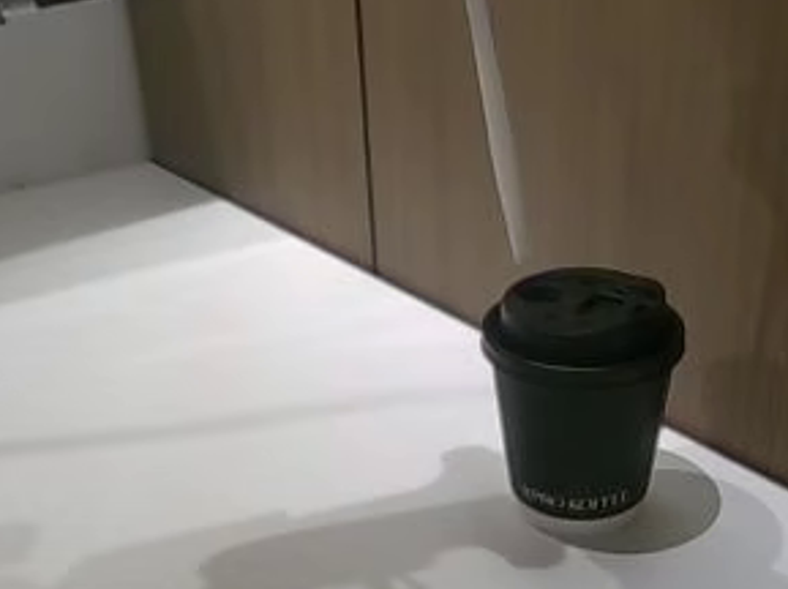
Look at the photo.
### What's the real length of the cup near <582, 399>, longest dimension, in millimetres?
~114 mm

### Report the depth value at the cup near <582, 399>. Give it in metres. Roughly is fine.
~0.45 m

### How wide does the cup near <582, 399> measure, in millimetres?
~73 mm

